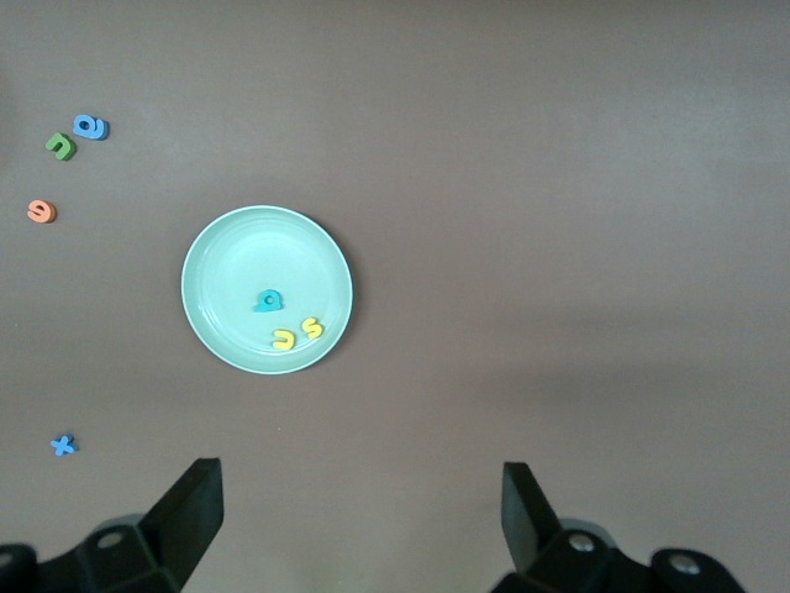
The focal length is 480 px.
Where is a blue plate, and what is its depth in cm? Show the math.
Location: (259, 253)
Opposite edges: (182, 290), (352, 290)
Apparent size = 352 − 182 = 170 px
Real size ≈ 19.8 cm
Depth = focal length × real size / apparent size = 480 × 19.8 / 170 = 55.9 cm
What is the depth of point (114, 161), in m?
0.549
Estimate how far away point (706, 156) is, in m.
0.548
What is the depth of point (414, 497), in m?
0.632
